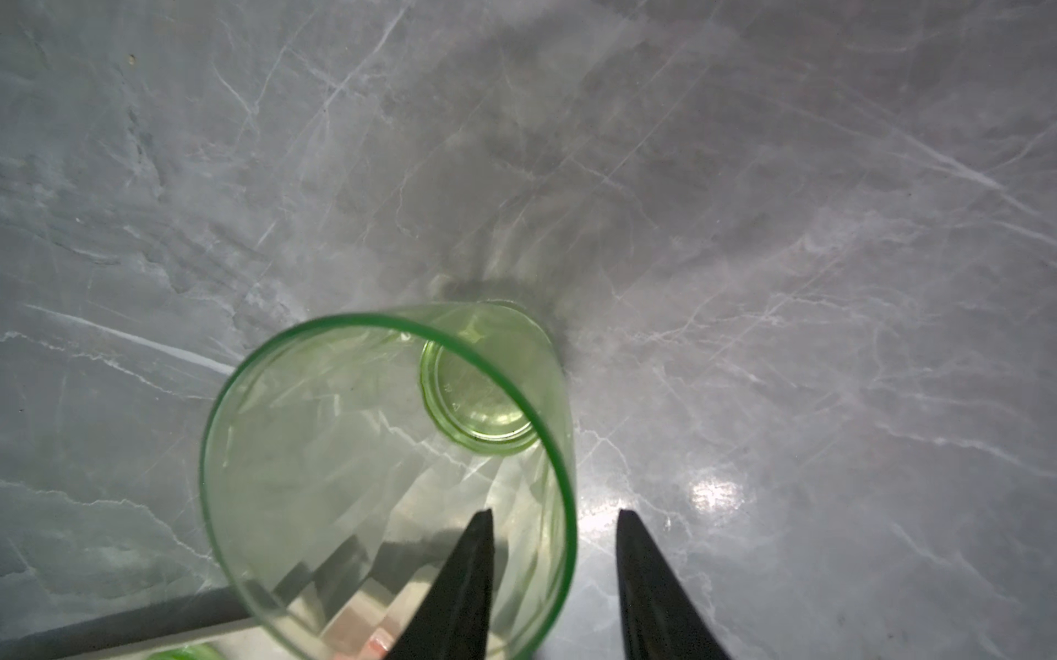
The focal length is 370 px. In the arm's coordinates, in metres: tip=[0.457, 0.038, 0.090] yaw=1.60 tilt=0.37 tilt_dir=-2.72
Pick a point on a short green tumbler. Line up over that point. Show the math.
Short green tumbler: pixel (453, 447)
Where the gripper would land: (548, 530)
Error right in the picture ≈ -0.056 m
Error up in the picture ≈ -0.017 m (measured in the arm's xy plane; from this camera angle, the point appears above the landing spot)
Picture right, in the arm's axes = (cos(yaw), sin(yaw)) = (cos(1.60), sin(1.60)) = (-0.029, 1.000)
Picture up, in the arm's axes = (-sin(yaw), cos(yaw)) = (-1.000, -0.029)
Move = error right × picture right + error up × picture up = -0.056 × (-0.029, 1.000) + (-0.017) × (-1.000, -0.029) = (0.019, -0.056) m
Goal = tip + move = (0.457, 0.038) + (0.019, -0.056) = (0.476, -0.018) m
Length of the move = √(0.019² + (-0.056)²) = 0.059 m
Lined up to begin with (within 0.02 m)? 0.059 ≥ 0.02, so no
